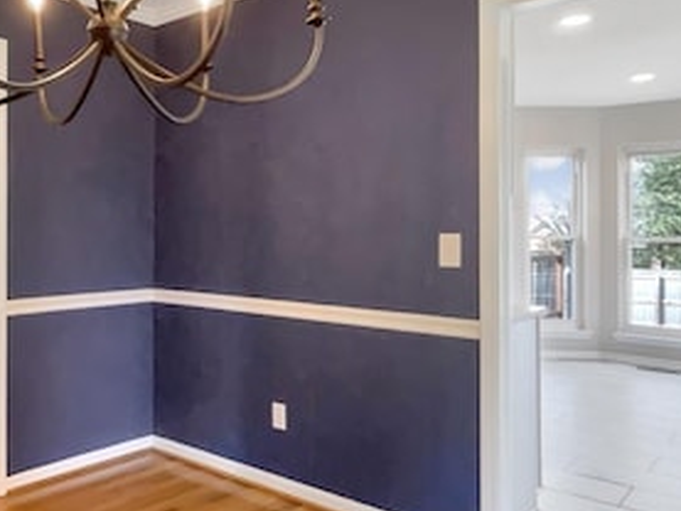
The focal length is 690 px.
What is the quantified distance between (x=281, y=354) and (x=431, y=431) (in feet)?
2.64

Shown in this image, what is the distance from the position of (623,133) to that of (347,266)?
5.38 metres

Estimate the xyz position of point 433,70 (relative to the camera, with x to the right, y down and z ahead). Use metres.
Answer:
(0.34, -0.73, 2.87)

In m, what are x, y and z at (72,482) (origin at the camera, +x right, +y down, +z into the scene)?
(-1.34, 1.14, 3.23)

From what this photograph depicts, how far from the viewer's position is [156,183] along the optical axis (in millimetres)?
3791

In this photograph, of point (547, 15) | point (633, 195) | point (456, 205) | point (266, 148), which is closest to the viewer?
point (456, 205)

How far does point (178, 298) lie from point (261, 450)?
94cm

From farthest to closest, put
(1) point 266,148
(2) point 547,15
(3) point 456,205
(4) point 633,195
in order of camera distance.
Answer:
1. (4) point 633,195
2. (2) point 547,15
3. (1) point 266,148
4. (3) point 456,205

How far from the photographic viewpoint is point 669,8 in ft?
14.6

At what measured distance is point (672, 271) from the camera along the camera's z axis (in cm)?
745

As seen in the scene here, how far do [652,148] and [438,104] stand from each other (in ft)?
17.5

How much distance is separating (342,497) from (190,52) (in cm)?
238

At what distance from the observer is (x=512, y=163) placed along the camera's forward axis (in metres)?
2.77

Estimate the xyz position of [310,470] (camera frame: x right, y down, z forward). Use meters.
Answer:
(-0.16, 1.01, 3.24)

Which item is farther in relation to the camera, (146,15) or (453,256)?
(146,15)

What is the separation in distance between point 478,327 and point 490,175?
58 cm

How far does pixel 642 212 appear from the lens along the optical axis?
7.62 metres

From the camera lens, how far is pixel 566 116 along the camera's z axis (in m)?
7.68

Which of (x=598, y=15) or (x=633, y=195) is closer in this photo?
(x=598, y=15)

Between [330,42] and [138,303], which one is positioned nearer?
[330,42]

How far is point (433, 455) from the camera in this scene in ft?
9.53

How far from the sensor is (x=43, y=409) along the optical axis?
3.23 meters

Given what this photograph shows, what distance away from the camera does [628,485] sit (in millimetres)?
3810
